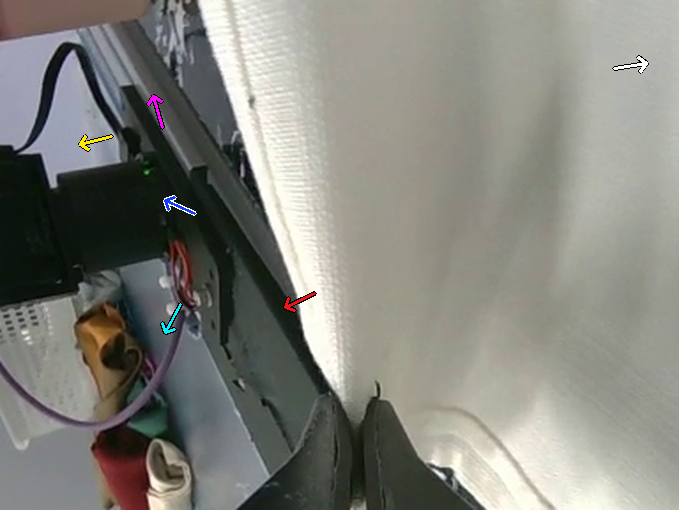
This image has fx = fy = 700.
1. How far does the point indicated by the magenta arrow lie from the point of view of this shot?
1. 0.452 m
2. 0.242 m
1
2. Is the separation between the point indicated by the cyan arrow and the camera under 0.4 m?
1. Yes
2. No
2
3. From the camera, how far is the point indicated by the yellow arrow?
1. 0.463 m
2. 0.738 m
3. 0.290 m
2
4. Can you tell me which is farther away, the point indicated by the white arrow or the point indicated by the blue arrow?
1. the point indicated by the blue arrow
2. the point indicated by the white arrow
1
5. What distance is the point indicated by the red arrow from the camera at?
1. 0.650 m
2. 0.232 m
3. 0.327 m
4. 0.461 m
3
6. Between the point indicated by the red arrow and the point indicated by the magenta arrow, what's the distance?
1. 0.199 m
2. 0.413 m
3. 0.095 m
1
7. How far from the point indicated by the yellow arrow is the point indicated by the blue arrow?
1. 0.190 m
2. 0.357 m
2
